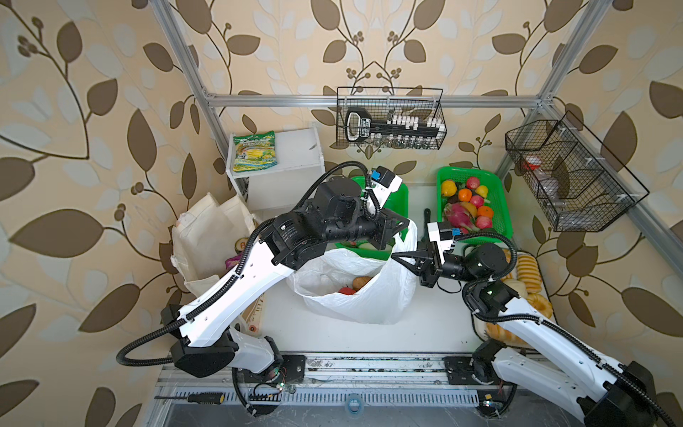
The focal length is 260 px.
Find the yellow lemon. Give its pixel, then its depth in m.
(449, 188), 1.096 m
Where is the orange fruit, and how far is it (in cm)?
(465, 194), 110.6 cm
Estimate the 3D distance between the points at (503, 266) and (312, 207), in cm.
38.6
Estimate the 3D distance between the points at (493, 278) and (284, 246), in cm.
39.5
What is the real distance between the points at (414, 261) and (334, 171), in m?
0.275
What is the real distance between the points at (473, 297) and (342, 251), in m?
0.325
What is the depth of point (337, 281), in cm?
90.6
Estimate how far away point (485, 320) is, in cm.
54.6
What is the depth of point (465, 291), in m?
0.566
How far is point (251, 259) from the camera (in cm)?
40.5
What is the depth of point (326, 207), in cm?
39.9
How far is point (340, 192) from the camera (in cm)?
39.7
